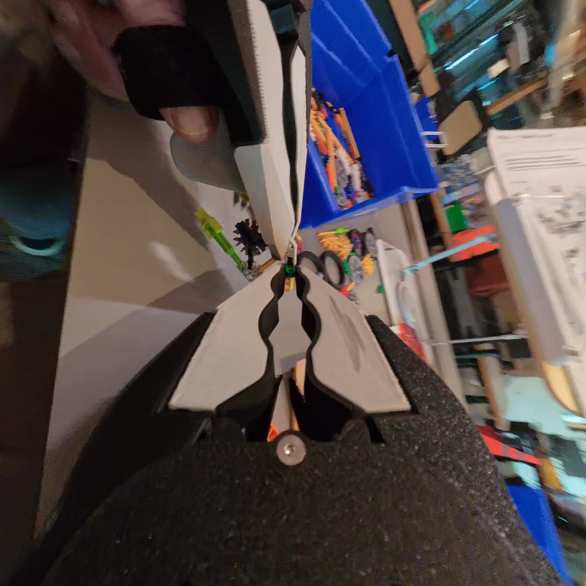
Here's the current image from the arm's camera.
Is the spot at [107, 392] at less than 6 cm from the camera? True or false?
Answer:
False
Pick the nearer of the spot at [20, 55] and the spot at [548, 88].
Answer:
It's the spot at [20, 55].
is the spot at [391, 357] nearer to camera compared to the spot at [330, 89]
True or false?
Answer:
True
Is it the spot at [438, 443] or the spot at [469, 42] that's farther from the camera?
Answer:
The spot at [469, 42], I'd say.
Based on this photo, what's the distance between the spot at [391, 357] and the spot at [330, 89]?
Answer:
They're about 43.0 cm apart.
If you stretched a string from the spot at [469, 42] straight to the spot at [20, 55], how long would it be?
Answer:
They're about 121.9 cm apart.
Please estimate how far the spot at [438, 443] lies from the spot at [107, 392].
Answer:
I'd say 12.5 cm.
